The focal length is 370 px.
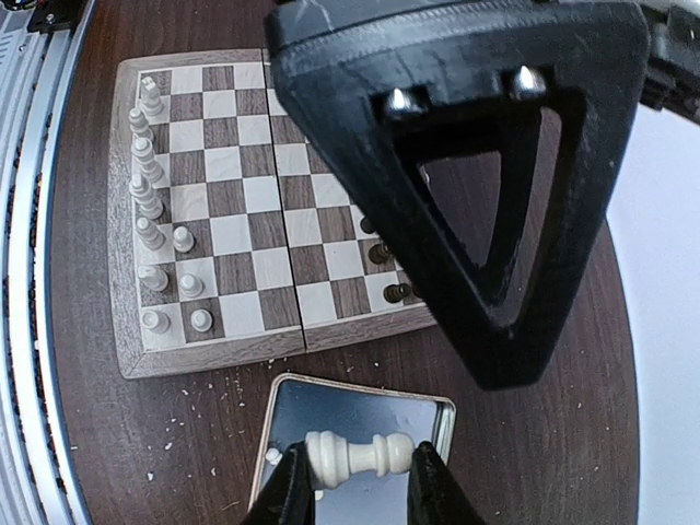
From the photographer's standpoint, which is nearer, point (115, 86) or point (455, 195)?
point (115, 86)

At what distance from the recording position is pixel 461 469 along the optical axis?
31.8 cm

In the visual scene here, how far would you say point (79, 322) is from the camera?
0.24m

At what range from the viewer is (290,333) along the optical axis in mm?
271

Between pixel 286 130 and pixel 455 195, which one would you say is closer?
pixel 286 130

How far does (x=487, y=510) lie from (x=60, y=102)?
0.61 metres

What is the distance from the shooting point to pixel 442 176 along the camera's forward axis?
0.39 metres

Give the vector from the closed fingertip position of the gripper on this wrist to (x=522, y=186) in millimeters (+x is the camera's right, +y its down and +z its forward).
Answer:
(59, -81, 32)

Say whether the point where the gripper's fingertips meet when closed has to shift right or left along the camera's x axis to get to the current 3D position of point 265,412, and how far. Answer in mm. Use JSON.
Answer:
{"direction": "left", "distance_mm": 74}

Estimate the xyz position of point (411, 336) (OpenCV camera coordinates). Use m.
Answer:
(0.051, 0.070, 0.332)

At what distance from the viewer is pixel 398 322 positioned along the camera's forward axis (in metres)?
0.30

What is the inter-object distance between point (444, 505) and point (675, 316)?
577mm

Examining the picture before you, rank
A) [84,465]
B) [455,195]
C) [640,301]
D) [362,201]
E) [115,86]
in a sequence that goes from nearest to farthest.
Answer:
[362,201], [84,465], [115,86], [455,195], [640,301]

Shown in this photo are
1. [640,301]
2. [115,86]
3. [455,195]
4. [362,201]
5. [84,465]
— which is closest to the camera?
[362,201]

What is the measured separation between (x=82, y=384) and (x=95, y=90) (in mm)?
275

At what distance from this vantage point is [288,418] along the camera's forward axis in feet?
0.91

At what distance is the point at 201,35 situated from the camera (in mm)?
330

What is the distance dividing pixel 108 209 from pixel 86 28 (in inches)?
9.85

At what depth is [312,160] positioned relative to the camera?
310mm

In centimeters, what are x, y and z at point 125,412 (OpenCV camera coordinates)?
(-18.1, 12.0, 23.7)

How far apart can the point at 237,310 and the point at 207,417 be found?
0.09 meters

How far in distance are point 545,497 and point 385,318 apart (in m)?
0.32

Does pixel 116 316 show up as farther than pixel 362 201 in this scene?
Yes

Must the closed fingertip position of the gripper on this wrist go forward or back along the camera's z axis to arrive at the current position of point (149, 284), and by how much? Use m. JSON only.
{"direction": "forward", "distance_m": 0.144}

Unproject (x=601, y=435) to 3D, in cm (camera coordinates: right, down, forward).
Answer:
(33.7, 24.2, 39.3)

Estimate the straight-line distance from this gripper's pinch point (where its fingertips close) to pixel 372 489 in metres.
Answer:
0.25

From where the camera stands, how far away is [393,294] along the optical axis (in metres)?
0.30
